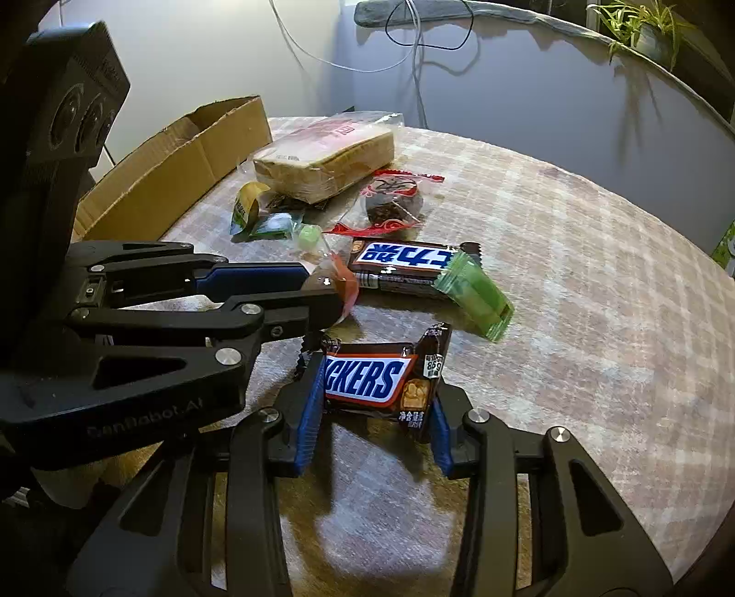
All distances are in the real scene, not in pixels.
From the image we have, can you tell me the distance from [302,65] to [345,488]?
2.326ft

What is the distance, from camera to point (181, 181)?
20.7 centimetres

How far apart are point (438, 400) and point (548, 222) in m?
0.17

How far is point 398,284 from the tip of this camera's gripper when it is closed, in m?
0.04

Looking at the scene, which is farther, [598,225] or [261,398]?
[598,225]

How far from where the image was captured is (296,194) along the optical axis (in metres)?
0.18

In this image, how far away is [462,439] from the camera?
0.225ft

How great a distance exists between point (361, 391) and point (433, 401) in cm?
2.5

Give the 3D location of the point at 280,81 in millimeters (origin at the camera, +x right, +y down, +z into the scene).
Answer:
(-185, -440, 451)

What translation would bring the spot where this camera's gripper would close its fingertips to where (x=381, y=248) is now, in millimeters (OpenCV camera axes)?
(5, -59, 19)

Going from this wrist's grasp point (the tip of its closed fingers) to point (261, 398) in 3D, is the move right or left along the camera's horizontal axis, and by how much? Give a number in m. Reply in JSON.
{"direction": "left", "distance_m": 0.053}

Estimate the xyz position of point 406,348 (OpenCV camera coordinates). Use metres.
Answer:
(0.013, 0.020, 0.097)

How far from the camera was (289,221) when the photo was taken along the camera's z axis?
0.19 metres

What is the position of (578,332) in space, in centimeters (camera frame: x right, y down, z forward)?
(11.8, 2.3, 12.6)

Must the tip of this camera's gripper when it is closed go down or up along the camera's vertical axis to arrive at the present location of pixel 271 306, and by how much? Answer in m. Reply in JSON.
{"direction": "up", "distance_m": 0.031}

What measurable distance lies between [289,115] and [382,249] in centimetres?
55.9

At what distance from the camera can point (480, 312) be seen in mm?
131

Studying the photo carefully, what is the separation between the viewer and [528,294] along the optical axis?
0.475ft

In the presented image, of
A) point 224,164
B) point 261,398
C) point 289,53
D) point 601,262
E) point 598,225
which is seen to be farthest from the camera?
point 289,53

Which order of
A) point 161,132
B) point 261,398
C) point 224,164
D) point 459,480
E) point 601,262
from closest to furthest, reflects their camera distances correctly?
point 459,480, point 261,398, point 601,262, point 224,164, point 161,132

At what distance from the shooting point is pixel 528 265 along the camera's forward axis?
0.16m

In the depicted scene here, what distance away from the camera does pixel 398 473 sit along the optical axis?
99 mm

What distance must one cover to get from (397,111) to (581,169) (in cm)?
49.0

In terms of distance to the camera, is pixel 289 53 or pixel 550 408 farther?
pixel 289 53

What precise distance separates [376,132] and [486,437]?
8.51 inches

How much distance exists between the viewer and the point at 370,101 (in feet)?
2.15

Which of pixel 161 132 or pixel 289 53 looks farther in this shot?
pixel 289 53
